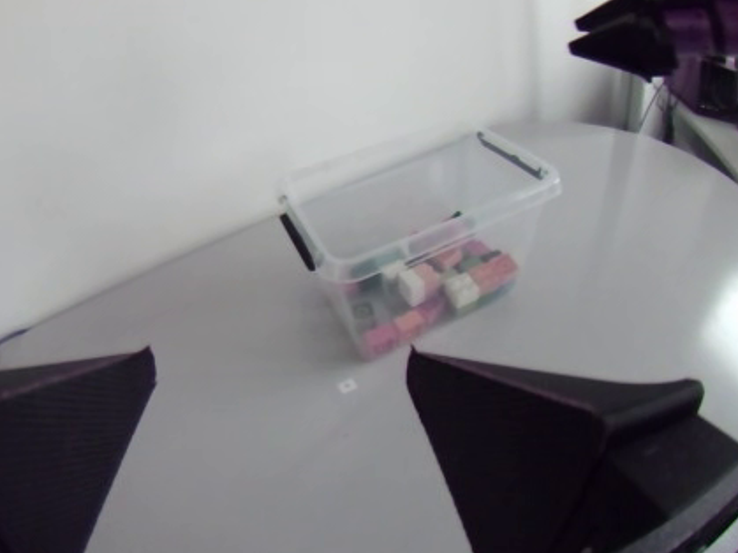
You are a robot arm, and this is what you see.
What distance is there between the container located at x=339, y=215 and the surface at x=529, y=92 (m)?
0.76
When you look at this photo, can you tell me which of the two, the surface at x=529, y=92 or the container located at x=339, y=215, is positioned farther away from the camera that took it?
surface at x=529, y=92
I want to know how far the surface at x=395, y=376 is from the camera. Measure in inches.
18
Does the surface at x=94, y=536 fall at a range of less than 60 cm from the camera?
yes
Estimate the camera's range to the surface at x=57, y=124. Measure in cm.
41
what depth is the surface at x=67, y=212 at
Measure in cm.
49
